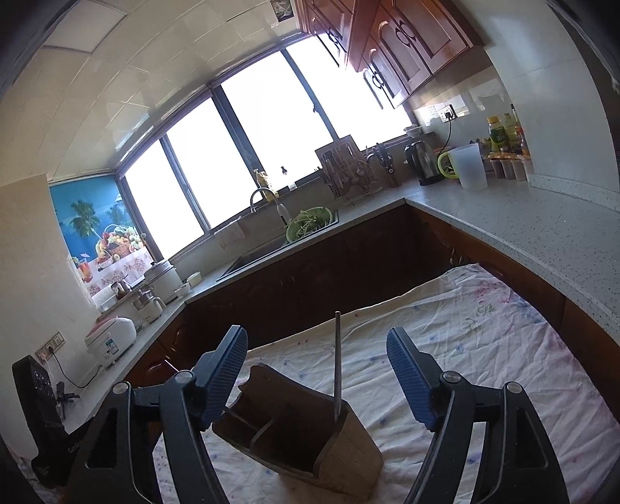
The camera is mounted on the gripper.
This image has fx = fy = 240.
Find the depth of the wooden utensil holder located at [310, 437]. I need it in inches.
Around 7.7 in.

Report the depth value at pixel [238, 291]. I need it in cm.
Around 131.6 cm.

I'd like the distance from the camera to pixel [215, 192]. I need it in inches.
Around 73.6 in.

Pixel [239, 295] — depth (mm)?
Around 1325 mm.

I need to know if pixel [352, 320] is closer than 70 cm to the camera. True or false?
True.

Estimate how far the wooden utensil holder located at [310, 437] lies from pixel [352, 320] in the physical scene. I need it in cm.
Around 29.6 cm.

